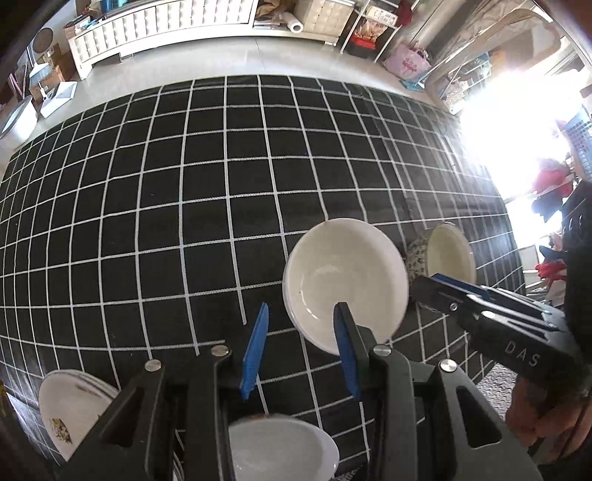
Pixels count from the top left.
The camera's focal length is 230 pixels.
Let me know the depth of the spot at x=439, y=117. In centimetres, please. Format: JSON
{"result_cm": 40.2}
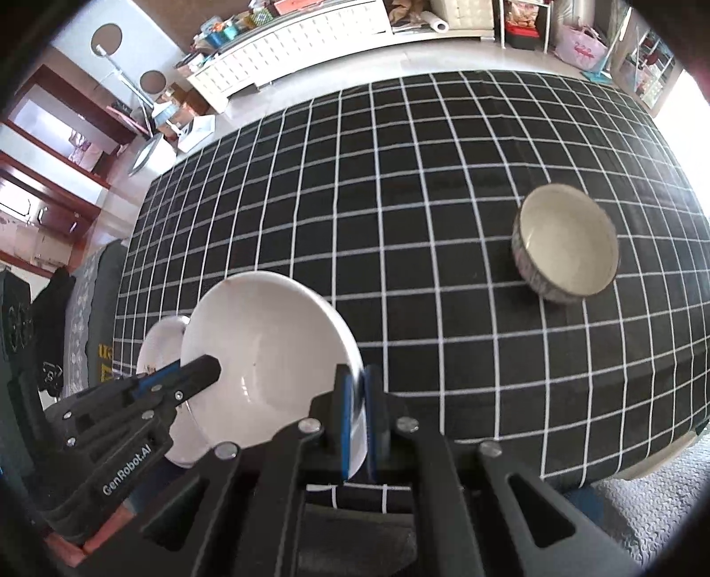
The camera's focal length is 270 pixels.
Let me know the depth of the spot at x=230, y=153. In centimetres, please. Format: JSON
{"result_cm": 39.3}
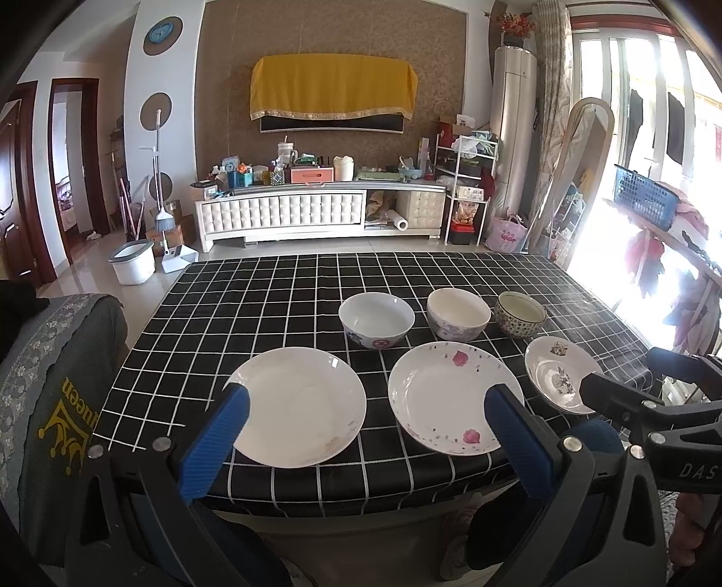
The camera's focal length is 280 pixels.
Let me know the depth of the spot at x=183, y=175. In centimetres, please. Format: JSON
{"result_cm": 163.1}
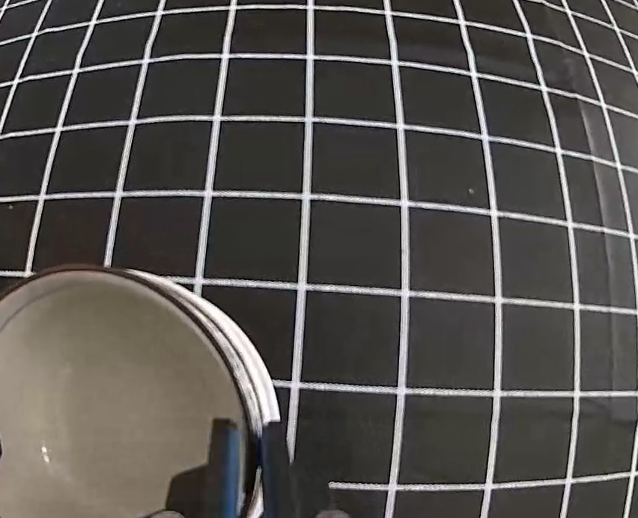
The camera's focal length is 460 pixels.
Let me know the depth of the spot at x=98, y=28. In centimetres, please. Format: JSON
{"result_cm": 26.4}
